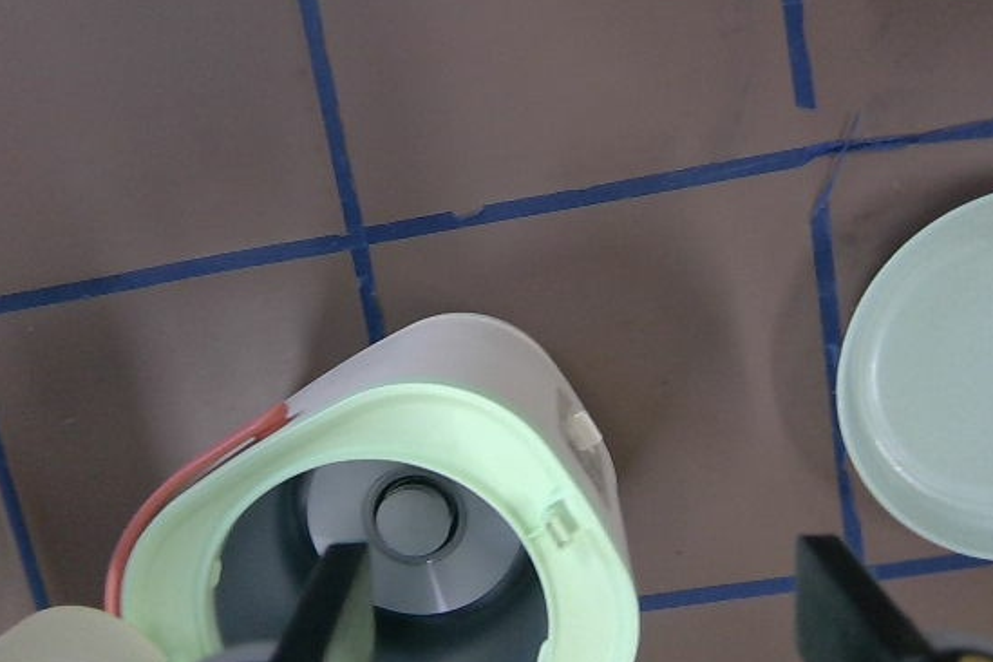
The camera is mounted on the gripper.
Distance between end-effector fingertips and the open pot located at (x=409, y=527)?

around 28.2 centimeters

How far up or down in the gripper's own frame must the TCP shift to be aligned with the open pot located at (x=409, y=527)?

9.8 centimeters down

